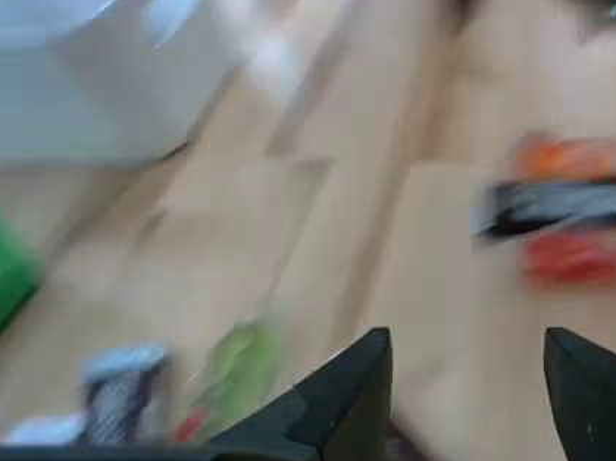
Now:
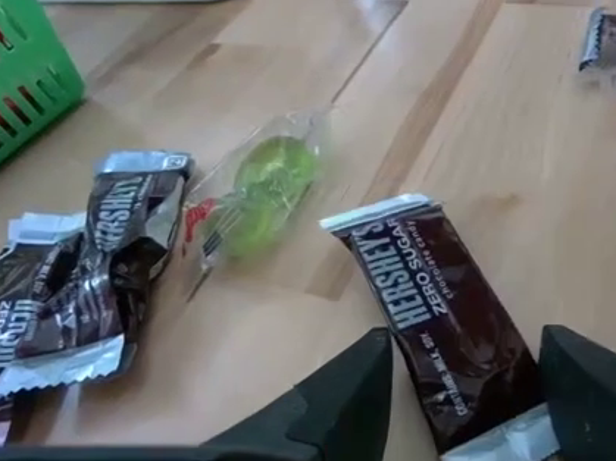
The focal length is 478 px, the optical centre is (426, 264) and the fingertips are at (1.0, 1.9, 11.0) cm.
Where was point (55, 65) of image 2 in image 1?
[6, 270]
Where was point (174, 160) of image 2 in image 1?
[153, 357]
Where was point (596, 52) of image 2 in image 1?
[489, 222]
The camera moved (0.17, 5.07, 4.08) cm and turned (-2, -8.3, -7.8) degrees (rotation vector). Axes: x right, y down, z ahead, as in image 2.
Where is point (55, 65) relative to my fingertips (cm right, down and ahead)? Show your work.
Match in image 1: (6, 270)
Lens distortion: small
Corrected for the turn = (6, 270) rotated by (2, 8.3, 7.8) degrees = (118, 207)
Shift in y = 207 − 65 = 142 px
Pixels from centre = 207 − 264 = -57 px
Depth = (focal length × move down − pixels from centre × move ahead) ÷ shift = (478 × 5.07 − (-57) × 4.08) ÷ 142 = (2423.46 − (-232.56)) ÷ 142 = 2656.02 ÷ 142 = 18.7 cm
Right of the camera ≈ -14.7 cm
Down from the camera ≈ -7.9 cm
From the fingertips = (right, down, depth) − fingertips = (-14.7, -7.9, 18.7) − (1.0, 1.9, 11.0) = (-15.7, -9.8, 7.7) cm
Would the fingertips close on that exact spot? no
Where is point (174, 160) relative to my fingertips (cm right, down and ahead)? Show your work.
Match in image 1: (153, 357)
Lens distortion: small
Corrected for the turn = (153, 357) rotated by (2, 8.3, 7.8) degrees = (231, 304)
Shift in y = 304 − 160 = 144 px
Pixels from centre = 304 − 264 = 40 px
Depth = (focal length × move down − pixels from centre × move ahead) ÷ shift = (478 × 5.07 − 40 × 4.08) ÷ 144 = (2423.46 − 163.2) ÷ 144 = 2260.26 ÷ 144 = 15.7 cm
Right of the camera = (x − centre x) × depth ÷ focal length = (174 − 426) × 15.7 ÷ 478 = -8.3 cm
Down from the camera = (y − centre y) × depth ÷ focal length = (160 − 264) × 15.7 ÷ 478 = -3.4 cm
From the fingertips = (right, down, depth) − fingertips = (-8.3, -3.4, 15.7) − (1.0, 1.9, 11.0) = (-9.3, -5.3, 4.7) cm
Would the fingertips close on that exact spot? no
